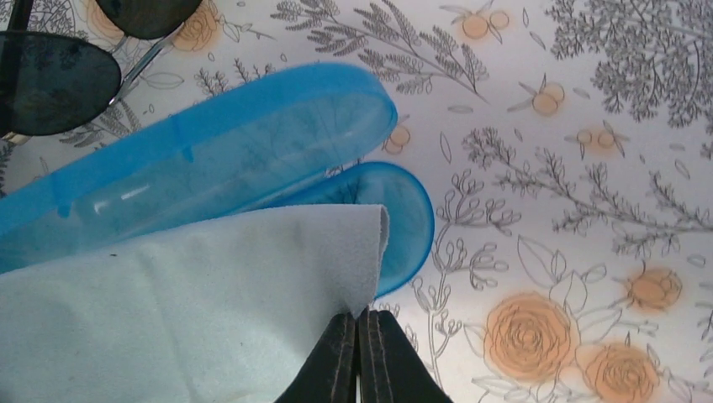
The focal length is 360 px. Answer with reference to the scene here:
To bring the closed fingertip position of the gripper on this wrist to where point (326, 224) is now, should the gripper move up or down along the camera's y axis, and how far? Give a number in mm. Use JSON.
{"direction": "up", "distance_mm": 29}

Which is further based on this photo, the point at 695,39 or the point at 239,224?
the point at 695,39

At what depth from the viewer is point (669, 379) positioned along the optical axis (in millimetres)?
152

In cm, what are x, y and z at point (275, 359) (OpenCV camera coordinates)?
(-2.2, 4.2, 9.8)

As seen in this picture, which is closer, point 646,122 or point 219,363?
point 219,363

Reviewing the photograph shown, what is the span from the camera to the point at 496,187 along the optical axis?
162 millimetres

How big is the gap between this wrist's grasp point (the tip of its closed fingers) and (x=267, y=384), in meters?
0.03

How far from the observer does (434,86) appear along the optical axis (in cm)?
16.6

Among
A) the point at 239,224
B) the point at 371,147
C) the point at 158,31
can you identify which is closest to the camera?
the point at 239,224

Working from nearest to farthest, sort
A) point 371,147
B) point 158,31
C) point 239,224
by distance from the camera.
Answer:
point 239,224, point 371,147, point 158,31

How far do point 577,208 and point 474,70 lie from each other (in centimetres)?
7.7

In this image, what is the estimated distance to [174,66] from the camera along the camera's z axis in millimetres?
181

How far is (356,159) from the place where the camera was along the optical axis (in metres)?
0.17

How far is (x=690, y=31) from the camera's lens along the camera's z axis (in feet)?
0.50

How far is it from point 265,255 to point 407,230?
0.259 ft

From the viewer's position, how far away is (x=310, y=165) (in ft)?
0.47

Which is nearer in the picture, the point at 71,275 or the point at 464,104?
the point at 71,275

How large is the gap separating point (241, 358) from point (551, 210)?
0.452 ft

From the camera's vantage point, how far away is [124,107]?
18.4 centimetres

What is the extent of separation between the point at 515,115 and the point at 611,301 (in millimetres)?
91

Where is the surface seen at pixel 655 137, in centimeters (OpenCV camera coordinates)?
(12.8, -2.9, 15.4)

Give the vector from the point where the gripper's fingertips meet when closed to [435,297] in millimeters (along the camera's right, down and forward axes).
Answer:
(33, 8, 69)

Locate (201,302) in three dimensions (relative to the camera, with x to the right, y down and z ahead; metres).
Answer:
(-0.042, 0.026, 0.096)

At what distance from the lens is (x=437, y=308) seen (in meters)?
0.16

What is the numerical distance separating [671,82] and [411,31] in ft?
0.38

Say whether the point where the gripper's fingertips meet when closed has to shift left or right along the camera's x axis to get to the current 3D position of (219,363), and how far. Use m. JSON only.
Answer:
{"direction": "left", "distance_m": 0.041}

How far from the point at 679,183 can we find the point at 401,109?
4.86 inches
